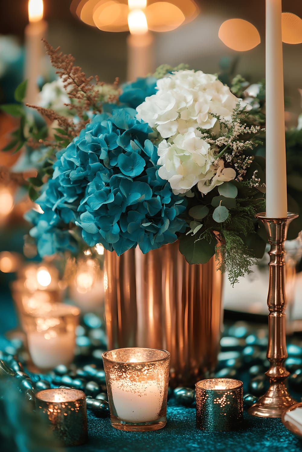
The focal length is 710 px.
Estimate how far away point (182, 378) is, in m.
0.821
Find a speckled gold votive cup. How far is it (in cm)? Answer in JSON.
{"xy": [65, 414], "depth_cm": 65.6}
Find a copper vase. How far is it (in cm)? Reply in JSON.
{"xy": [165, 308], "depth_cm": 80.9}
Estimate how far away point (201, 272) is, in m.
0.818
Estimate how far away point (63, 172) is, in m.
0.780
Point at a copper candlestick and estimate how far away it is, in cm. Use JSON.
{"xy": [275, 322], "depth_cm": 74.1}
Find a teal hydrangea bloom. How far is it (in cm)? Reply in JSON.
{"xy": [109, 190], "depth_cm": 74.2}
